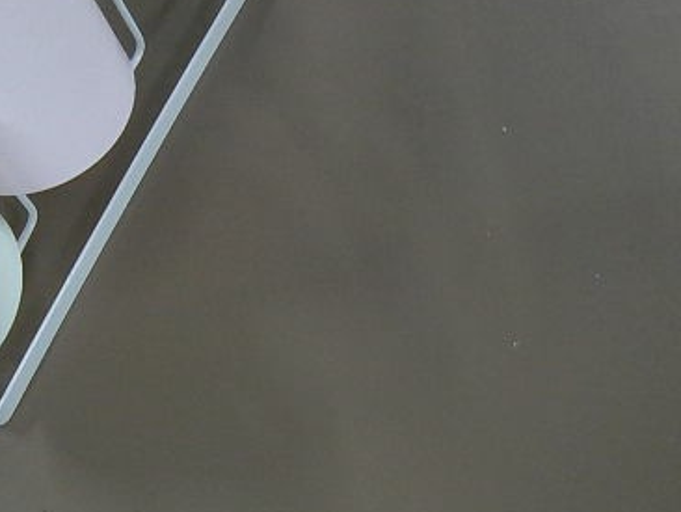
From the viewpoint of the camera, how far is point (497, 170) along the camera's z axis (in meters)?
0.384

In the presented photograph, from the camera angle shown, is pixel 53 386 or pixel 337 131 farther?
pixel 337 131

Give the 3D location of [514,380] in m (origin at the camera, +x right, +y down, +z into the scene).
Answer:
(0.073, 0.052, 0.357)

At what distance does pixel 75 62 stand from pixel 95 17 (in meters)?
0.020

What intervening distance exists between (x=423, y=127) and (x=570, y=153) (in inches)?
2.58

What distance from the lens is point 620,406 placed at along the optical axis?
35.3 centimetres

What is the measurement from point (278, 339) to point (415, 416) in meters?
0.066

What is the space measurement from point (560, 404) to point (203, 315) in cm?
15.4

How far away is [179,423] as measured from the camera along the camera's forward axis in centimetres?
35.4

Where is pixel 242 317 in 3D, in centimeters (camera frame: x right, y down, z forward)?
(-4.1, 2.6, 36.7)

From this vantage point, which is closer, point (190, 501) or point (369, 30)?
point (190, 501)

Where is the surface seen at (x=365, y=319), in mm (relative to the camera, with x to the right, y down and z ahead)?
(11, 27, 366)

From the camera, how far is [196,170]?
386mm

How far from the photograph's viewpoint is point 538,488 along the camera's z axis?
344 millimetres

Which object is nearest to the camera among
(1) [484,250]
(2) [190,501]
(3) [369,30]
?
(2) [190,501]

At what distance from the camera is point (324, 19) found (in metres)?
0.406

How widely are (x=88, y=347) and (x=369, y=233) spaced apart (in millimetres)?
128

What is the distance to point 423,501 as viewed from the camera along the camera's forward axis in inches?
13.52

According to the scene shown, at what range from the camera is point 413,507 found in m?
0.343

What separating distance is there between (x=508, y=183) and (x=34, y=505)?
241 mm

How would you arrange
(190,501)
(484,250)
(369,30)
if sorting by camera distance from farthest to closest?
(369,30) > (484,250) > (190,501)

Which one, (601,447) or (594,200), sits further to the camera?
(594,200)

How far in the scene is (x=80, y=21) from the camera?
10.70 inches
